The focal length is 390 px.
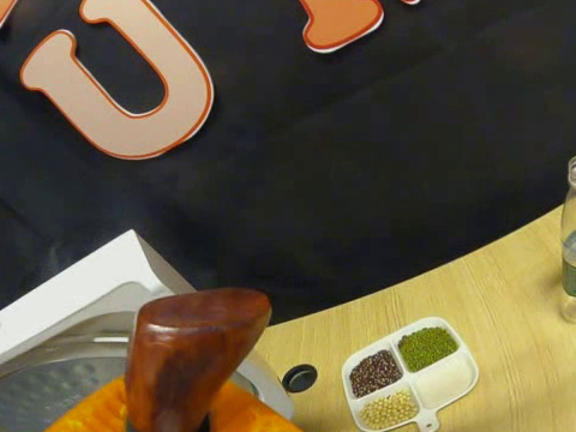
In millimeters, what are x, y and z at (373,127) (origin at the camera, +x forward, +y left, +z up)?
(547, -132, 141)

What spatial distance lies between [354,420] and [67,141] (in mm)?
699

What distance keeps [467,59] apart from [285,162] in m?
0.34

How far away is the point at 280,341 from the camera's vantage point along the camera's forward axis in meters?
0.67

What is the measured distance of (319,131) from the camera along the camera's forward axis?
560 millimetres

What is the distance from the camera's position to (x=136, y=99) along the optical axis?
546 mm

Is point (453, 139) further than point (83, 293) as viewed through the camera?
Yes

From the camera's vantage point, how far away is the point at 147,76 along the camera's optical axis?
523 mm

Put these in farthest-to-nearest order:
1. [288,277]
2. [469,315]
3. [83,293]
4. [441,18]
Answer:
[288,277] > [469,315] > [441,18] > [83,293]

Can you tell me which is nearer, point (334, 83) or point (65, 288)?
point (65, 288)

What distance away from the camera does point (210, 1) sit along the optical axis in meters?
0.45

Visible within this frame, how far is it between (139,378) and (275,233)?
59.2 cm

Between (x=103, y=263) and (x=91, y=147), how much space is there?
0.54 m

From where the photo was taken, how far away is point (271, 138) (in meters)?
0.57

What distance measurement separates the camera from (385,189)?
1.984 feet

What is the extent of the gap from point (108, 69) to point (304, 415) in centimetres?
66.6

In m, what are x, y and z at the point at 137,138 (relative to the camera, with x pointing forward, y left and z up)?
(0.589, 0.245, 0.147)

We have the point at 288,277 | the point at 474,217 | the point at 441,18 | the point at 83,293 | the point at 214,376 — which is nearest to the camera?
the point at 214,376

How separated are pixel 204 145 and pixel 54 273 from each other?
48.0cm

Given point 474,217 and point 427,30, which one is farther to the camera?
point 474,217

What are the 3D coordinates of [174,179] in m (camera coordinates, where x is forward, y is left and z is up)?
(0.627, 0.190, 0.070)

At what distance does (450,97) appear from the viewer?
50.9 cm

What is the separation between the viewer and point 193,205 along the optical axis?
0.65 meters
